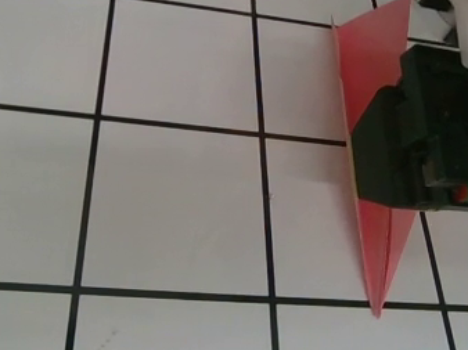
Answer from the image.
How far ahead of the fingertips is the pink-red paper at (373, 42), measured along the gripper's pointing direction? 277 millimeters
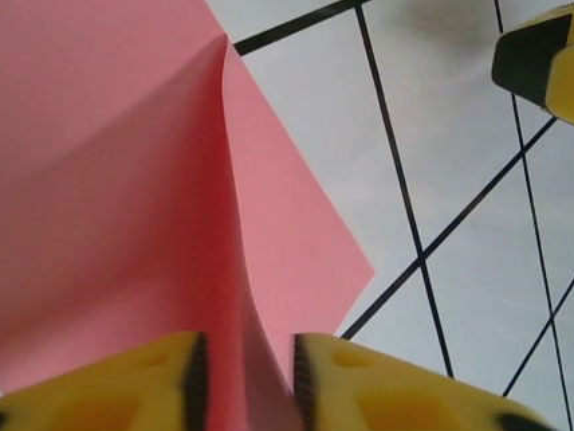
How far ahead of the fingertips is the paper at (62, 179), measured along the gripper's pointing direction? 31 millimeters
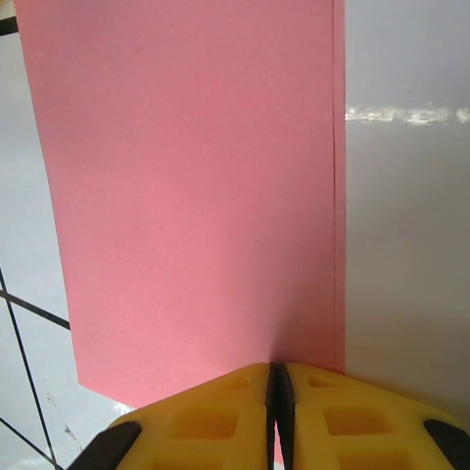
How far ahead of the fingertips is the pink paper at (190, 115), measured along the gripper's pointing direction? 17 millimeters
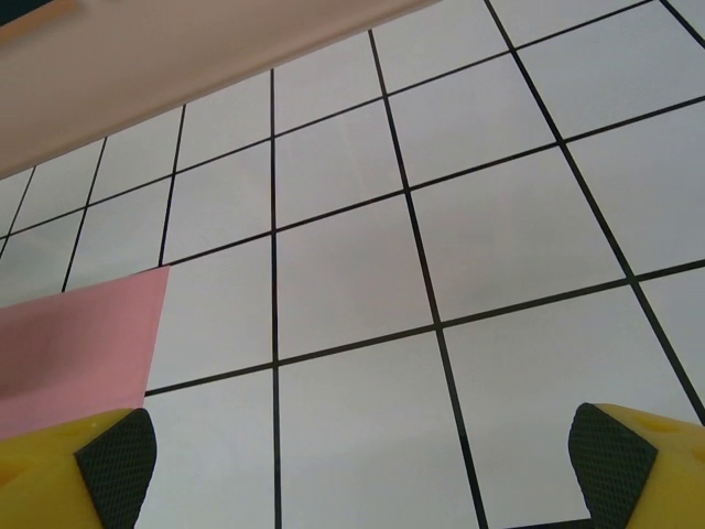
How far ahead of the fingertips is the pink paper at (77, 347), measured along the gripper's pointing direction? 196 millimeters
